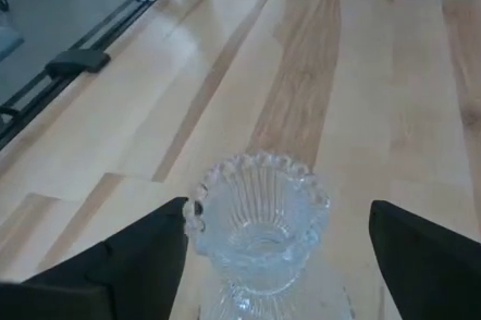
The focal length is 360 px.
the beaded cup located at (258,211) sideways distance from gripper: 0.7 centimeters left.
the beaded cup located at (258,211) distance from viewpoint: 11.1 centimeters.
